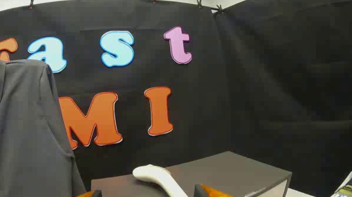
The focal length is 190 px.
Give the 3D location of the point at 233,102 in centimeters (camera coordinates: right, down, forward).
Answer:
(48.7, 3.3, 158.3)

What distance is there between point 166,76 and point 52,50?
0.779 m

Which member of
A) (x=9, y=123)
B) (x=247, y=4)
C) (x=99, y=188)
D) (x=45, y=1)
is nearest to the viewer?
(x=9, y=123)

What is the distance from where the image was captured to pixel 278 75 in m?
1.202

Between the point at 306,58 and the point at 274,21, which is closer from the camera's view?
the point at 306,58

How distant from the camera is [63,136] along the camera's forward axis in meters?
0.336

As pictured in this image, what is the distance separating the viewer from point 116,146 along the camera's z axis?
1.103 meters

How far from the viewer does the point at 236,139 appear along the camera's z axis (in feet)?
5.115

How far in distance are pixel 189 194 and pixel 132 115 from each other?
824 millimetres

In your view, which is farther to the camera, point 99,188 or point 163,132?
point 163,132

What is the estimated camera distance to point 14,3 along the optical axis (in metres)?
0.846

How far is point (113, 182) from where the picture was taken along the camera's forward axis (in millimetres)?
532

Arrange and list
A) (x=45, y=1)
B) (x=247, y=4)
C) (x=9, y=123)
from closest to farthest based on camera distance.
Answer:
(x=9, y=123), (x=45, y=1), (x=247, y=4)

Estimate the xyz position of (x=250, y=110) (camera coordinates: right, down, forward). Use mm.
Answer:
(585, 95, 1441)

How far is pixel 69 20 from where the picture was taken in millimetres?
1004

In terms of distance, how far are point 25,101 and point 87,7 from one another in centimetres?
109.2

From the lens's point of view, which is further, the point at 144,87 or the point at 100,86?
the point at 144,87

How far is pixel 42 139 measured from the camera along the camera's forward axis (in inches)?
12.39

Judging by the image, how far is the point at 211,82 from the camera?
156.6 cm

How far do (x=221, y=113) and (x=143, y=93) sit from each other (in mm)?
704

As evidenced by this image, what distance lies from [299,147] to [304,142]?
0.194 feet

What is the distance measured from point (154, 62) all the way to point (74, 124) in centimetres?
70.6

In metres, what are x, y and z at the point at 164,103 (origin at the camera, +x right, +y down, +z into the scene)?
(-0.079, 0.037, 1.335)
